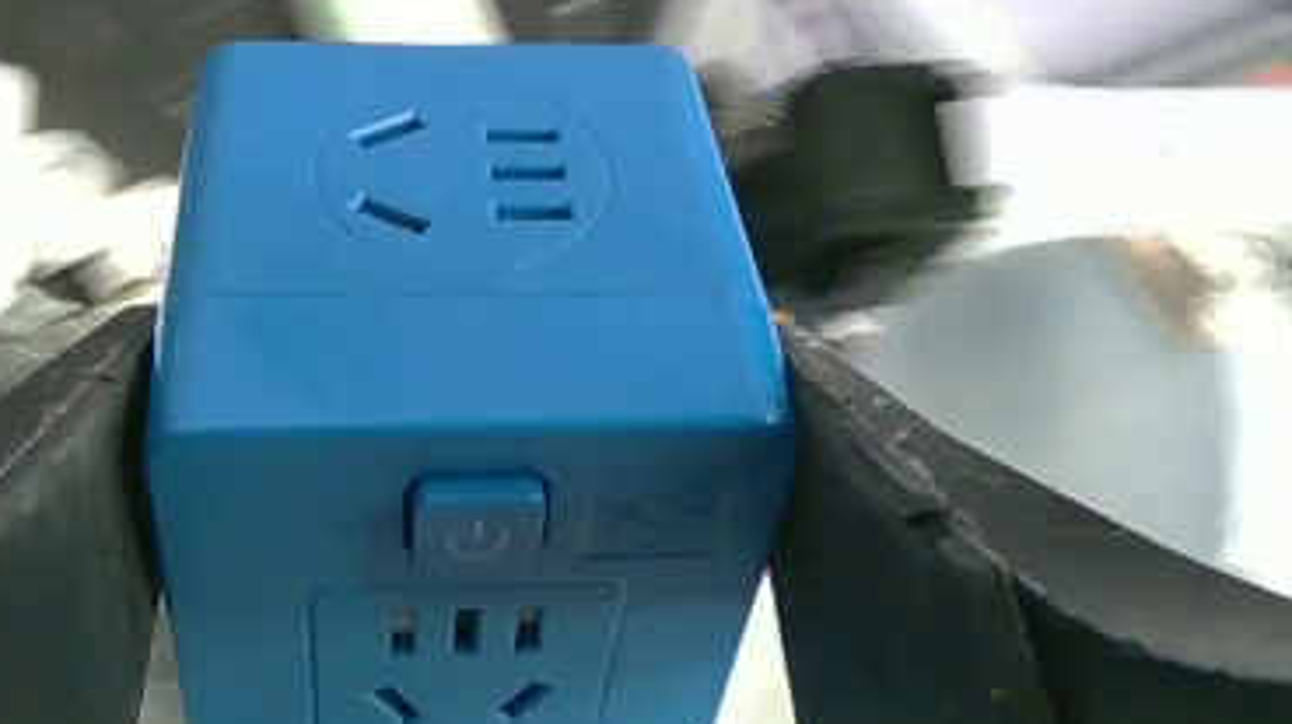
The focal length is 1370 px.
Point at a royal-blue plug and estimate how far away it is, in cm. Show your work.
Pixel: (474, 452)
Endpoints: (152, 405), (789, 405)
Size in pixels = 789 − 152 = 637 px
True size ≈ 5.6 cm
Depth = focal length × true size / size in pixels = 1370 × 5.6 / 637 = 12.0 cm
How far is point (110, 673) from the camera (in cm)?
11.3
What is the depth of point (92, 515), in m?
0.107
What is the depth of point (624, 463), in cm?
12.1
